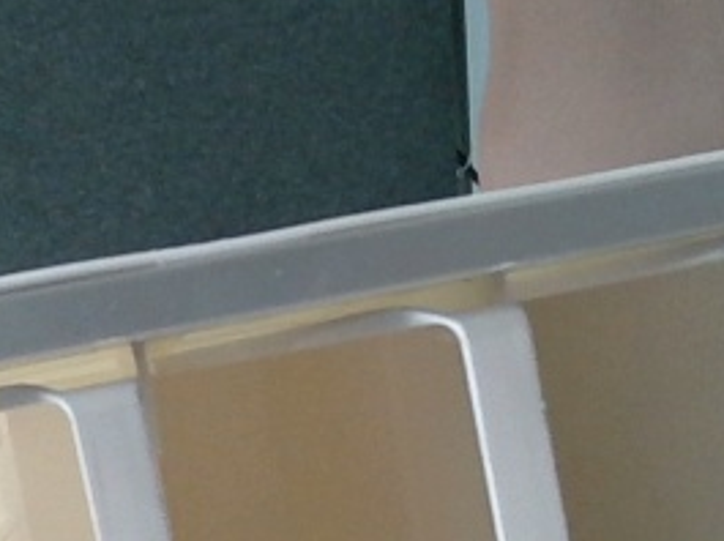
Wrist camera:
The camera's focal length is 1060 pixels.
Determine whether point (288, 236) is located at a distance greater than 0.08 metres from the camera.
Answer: yep
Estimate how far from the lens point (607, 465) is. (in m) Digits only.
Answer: 0.278
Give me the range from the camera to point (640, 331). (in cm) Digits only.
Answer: 26.4
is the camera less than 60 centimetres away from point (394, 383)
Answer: yep
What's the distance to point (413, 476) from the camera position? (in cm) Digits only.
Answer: 24.7
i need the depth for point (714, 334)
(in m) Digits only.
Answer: 0.241
